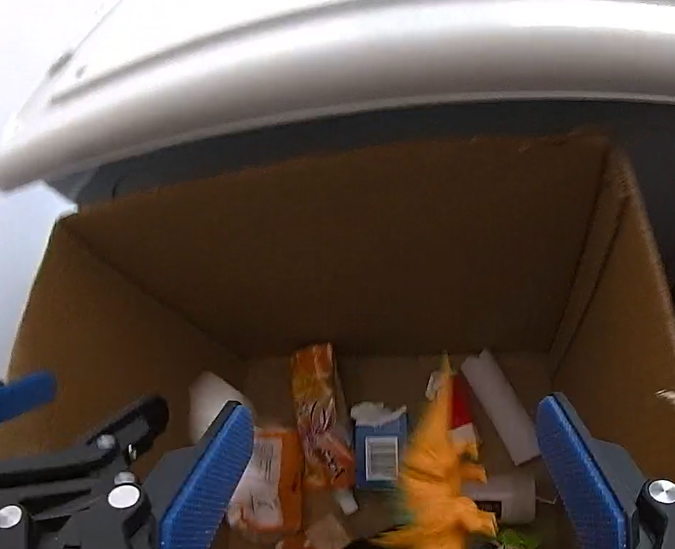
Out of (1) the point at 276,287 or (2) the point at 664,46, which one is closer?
(2) the point at 664,46

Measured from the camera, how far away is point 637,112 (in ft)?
0.542

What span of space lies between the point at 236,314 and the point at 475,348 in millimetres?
225

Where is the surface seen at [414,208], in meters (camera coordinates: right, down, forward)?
(0.041, -0.035, 0.234)

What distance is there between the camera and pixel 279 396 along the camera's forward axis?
0.471 m

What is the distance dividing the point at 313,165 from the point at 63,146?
15.7cm

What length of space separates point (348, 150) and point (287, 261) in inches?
4.29

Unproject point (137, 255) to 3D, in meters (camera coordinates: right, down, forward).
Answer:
(-0.149, -0.015, 0.308)

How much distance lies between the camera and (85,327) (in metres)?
0.295

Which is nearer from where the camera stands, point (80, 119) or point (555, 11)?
point (555, 11)

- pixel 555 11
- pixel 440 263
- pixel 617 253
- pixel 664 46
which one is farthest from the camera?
pixel 440 263

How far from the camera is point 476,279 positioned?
292 millimetres

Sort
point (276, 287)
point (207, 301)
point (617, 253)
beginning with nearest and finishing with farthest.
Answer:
1. point (617, 253)
2. point (276, 287)
3. point (207, 301)

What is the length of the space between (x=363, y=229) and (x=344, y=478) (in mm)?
248

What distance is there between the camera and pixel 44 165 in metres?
0.237

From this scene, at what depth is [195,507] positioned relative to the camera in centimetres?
7.7

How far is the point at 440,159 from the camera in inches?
7.79

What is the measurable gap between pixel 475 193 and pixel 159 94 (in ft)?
0.545

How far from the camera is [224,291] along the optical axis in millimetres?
351

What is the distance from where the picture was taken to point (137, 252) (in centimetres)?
30.4

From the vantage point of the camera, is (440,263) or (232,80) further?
(440,263)

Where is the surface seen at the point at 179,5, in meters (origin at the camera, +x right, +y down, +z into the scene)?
(-0.130, -0.208, 0.287)

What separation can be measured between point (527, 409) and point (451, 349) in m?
0.095
